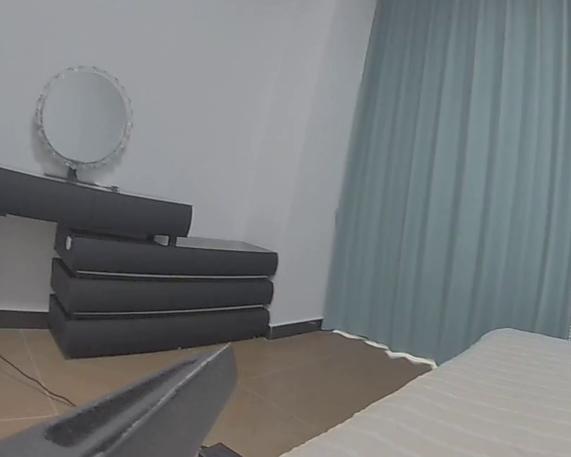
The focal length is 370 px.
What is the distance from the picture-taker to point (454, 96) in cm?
207.0

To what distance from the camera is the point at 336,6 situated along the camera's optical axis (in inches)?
90.79

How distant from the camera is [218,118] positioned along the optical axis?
7.679 feet

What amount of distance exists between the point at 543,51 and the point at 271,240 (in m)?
2.085

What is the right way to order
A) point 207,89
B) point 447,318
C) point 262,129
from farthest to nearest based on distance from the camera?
point 262,129 > point 207,89 > point 447,318

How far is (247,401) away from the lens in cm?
158.2

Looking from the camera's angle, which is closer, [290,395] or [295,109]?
[290,395]

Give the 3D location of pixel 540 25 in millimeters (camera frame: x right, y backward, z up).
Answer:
(1492, -1654, 1241)

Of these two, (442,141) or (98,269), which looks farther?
(442,141)

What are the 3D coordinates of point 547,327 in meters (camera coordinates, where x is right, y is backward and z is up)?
(1.321, -1.595, -0.575)

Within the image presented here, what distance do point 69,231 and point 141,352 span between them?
659 mm

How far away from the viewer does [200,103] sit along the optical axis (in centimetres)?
223.3

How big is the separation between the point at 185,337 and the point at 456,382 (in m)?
1.461

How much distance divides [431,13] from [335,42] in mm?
746

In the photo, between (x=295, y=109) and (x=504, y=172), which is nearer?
(x=504, y=172)

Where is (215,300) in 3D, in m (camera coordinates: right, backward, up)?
(-0.395, -2.139, -0.403)

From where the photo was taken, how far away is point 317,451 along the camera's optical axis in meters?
0.597

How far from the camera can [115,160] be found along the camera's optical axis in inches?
77.55

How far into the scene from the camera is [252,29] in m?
2.352

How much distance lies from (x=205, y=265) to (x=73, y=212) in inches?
29.15

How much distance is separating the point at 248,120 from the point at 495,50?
1704 millimetres

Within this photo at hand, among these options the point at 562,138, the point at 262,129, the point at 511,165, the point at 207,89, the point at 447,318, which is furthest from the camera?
the point at 262,129

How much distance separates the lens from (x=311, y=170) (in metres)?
2.419
